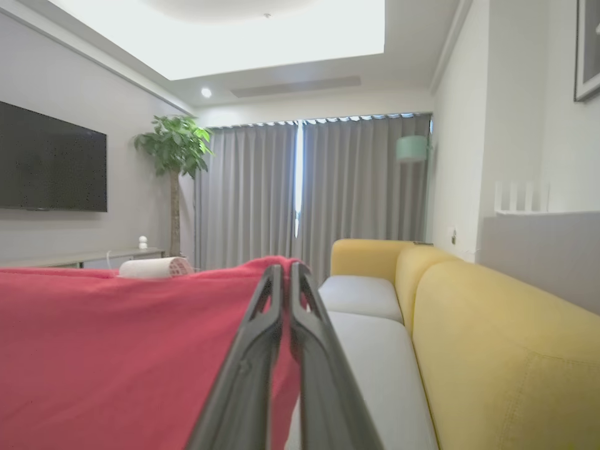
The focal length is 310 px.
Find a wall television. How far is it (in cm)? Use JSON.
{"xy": [21, 154], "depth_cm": 207.3}
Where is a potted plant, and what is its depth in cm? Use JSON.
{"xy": [174, 150], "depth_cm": 318.3}
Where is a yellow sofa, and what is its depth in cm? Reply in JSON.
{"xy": [509, 337], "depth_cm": 53.4}
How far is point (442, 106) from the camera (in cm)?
272.9
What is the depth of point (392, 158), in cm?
340.5
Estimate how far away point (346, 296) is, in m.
1.94
